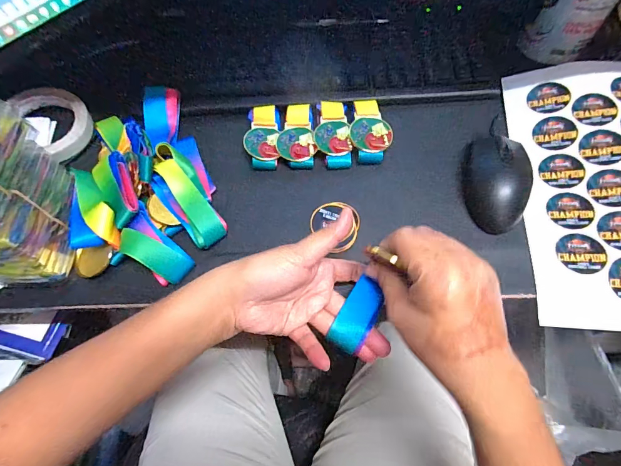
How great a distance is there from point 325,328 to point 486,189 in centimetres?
21.9

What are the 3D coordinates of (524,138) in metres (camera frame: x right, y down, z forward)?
(0.244, -0.107, 0.406)

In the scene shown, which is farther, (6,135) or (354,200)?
(354,200)

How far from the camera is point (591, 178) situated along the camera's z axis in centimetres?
36.9

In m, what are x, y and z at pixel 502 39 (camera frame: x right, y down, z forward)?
(0.242, -0.244, 0.449)

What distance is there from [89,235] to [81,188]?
54 mm

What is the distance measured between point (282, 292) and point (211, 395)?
0.251 m

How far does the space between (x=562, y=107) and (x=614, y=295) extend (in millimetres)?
213

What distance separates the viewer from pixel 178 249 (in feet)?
1.176

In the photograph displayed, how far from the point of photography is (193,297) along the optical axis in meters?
0.276

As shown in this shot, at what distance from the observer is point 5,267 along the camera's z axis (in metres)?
0.326

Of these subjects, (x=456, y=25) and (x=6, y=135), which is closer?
(x=6, y=135)

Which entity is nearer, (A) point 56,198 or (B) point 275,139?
(A) point 56,198

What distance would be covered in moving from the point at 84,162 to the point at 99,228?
0.397 ft

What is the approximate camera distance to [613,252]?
0.334 meters

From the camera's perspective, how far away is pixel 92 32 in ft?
1.358

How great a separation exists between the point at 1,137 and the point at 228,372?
35.1cm

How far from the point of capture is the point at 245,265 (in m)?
0.275

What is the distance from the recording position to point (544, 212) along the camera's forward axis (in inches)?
14.38

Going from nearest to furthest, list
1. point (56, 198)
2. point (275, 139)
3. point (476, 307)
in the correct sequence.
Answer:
point (476, 307) < point (56, 198) < point (275, 139)

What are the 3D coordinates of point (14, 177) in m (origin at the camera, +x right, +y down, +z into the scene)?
(-0.248, -0.046, 0.299)

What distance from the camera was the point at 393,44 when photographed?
0.450 meters

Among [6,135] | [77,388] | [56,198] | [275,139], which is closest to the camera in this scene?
[77,388]
